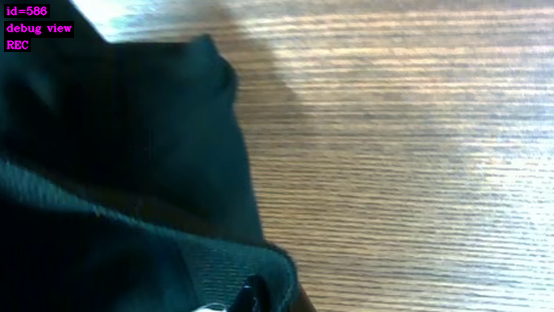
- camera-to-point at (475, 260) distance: 14.6 centimetres
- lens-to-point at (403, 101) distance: 14.5 centimetres
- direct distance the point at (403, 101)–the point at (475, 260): 6.5 centimetres
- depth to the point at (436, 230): 14.8 centimetres
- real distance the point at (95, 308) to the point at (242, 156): 7.6 centimetres
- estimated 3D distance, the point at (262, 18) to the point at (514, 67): 9.3 centimetres
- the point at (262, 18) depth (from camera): 15.1 centimetres
